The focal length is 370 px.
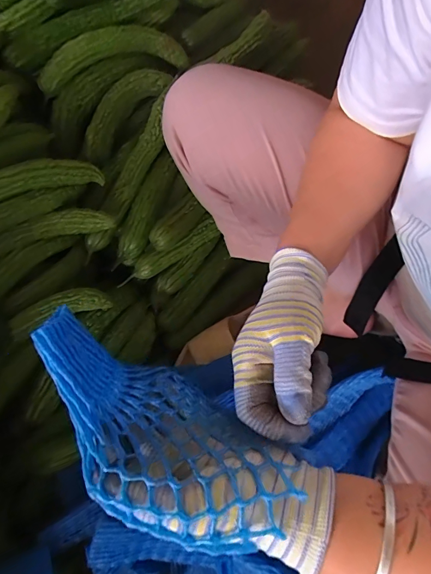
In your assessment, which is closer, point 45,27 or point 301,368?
point 301,368

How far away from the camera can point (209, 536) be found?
0.214 m

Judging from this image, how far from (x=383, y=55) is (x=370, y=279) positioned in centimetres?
22.7

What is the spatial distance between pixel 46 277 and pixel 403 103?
1.753 feet

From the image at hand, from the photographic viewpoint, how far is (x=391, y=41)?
241 millimetres

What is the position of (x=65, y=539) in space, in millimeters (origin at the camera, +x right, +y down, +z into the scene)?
(-187, 315, 478)

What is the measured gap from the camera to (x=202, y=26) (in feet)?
2.050

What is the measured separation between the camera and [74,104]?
0.581 metres

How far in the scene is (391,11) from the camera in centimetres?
23.2

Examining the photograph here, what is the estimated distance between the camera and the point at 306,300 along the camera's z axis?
275 millimetres

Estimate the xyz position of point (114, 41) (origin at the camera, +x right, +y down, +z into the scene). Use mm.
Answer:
(-159, -387, 564)

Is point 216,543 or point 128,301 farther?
point 128,301

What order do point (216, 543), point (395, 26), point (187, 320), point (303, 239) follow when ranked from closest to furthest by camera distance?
point (216, 543)
point (395, 26)
point (303, 239)
point (187, 320)

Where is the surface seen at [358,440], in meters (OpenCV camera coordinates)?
(0.209, 0.224, 0.546)

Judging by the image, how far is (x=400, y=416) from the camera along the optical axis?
14.55 inches

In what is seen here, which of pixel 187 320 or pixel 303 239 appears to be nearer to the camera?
pixel 303 239

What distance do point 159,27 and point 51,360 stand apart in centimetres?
60.9

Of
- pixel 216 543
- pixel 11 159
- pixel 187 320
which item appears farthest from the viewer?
pixel 187 320

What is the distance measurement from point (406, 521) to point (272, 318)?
0.458 ft

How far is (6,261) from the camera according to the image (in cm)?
55.2

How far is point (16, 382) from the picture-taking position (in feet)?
1.835

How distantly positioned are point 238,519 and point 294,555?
4.0 cm

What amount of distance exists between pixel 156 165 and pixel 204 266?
186 mm
